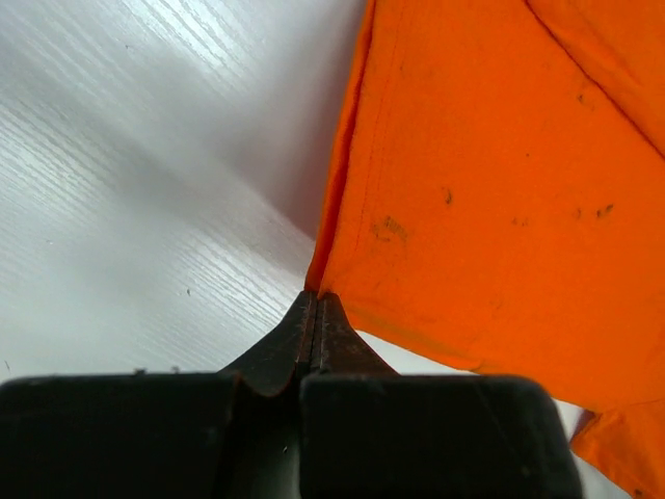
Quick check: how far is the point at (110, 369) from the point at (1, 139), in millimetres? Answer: 113 millimetres.
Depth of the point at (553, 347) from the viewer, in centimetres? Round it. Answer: 32 centimetres.
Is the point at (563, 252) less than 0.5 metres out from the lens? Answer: Yes.
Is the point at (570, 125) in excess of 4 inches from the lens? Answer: Yes.
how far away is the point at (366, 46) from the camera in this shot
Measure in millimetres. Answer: 187 millimetres.
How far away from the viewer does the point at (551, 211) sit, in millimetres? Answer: 271 millimetres.
